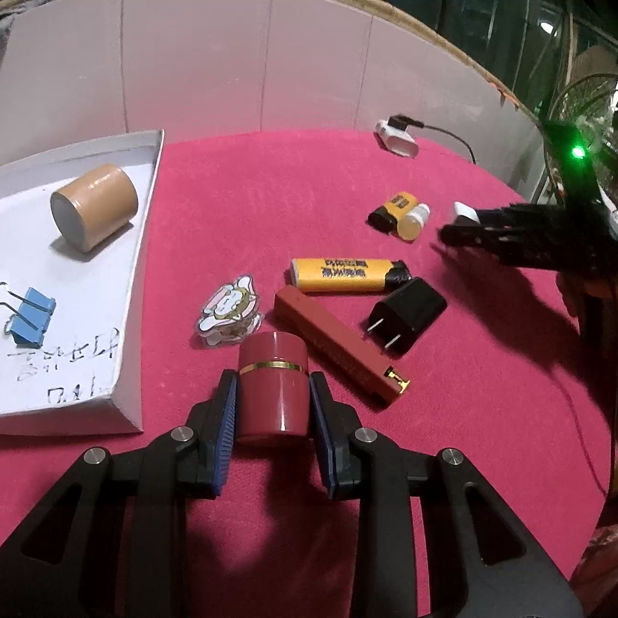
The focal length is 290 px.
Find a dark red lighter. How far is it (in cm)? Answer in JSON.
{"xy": [337, 350], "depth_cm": 13.4}
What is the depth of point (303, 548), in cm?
8.7
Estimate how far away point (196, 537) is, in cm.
8.7
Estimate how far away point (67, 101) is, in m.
0.215
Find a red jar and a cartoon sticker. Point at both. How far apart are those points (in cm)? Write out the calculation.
Red jar: at (273, 381), depth ≈ 10.1 cm
Cartoon sticker: at (230, 312), depth ≈ 14.2 cm
Offset in the image plane ≈ 3.2 cm
Depth offset = 14.2 - 10.1 = 4.1 cm
Total distance = √(offset in the image plane² + depth offset²) = √(3.2² + 4.1²) = 5.2 cm
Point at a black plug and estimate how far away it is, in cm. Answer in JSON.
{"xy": [406, 316], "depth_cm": 14.1}
